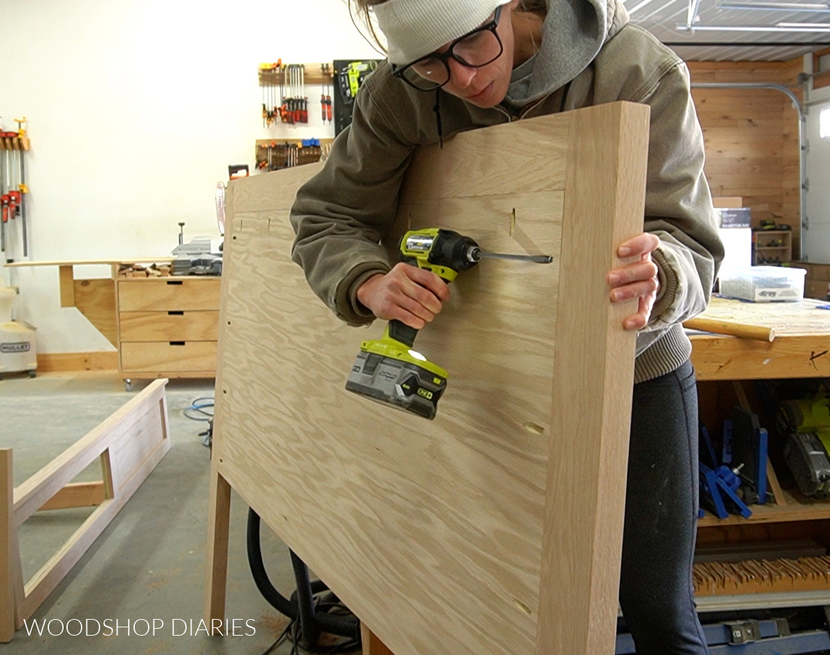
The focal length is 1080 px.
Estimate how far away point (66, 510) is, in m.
2.69
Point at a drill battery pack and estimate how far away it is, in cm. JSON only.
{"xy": [397, 384], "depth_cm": 130.8}
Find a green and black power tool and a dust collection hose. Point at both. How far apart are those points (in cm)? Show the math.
Green and black power tool: at (398, 340), depth ≈ 135.2 cm
Dust collection hose: at (299, 596), depth ≈ 198.4 cm
Difference across the image ≈ 51.2 cm
Depth difference = 198.4 - 135.2 = 63.2 cm
Straight-line distance = √(difference across the image² + depth difference²) = √(51.2² + 63.2²) = 81.3 cm
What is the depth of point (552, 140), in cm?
125.9
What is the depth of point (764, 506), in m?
2.01
